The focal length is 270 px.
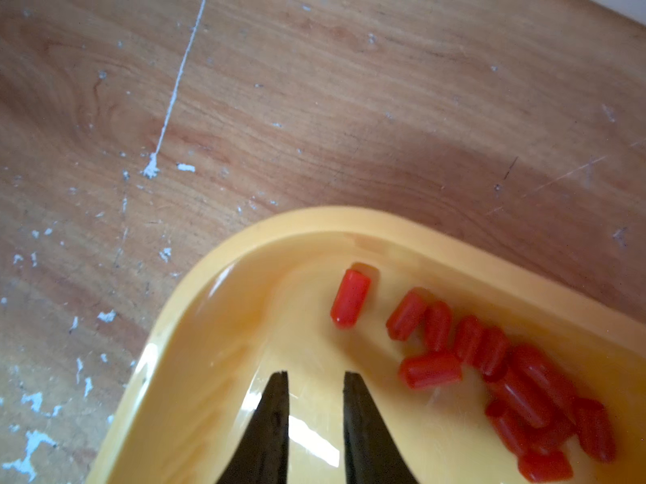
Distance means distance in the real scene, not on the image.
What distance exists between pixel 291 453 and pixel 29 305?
16.1 cm

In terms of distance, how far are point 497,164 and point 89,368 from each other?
8.92 inches

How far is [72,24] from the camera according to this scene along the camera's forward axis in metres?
0.155

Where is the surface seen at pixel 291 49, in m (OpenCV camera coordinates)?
(-0.016, -0.092, 0.138)

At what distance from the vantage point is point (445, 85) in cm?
12.8

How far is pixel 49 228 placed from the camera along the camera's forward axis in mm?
152

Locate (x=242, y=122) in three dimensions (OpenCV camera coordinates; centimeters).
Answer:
(-4.2, -5.8, 14.0)

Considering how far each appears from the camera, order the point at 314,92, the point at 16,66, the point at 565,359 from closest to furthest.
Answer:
the point at 565,359
the point at 314,92
the point at 16,66

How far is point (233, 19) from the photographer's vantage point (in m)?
0.142

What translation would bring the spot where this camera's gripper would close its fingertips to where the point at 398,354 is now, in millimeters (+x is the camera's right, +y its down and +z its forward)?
(33, -2, 28)

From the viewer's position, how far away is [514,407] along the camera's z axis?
11.1cm

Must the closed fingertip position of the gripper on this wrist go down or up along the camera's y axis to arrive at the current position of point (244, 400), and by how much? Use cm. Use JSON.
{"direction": "down", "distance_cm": 2.2}

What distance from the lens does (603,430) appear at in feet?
0.338

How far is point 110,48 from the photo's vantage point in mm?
151

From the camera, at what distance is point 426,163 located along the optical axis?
127 mm

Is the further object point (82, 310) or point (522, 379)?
point (82, 310)

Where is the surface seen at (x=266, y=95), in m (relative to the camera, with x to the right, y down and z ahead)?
(-0.029, -0.070, 0.138)

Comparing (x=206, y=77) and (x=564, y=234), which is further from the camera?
(x=206, y=77)

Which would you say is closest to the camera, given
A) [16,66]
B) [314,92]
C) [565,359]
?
[565,359]

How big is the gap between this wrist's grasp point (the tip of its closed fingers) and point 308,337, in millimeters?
35

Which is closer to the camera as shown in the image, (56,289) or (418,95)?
(418,95)

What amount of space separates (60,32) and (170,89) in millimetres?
81

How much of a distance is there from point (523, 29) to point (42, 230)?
0.266m

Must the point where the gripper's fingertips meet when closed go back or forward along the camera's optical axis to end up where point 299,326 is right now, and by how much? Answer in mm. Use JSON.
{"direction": "forward", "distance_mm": 34}

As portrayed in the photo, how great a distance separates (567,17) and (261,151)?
6.02 inches

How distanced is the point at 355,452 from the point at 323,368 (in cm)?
5.7

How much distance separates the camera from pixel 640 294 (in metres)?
0.115
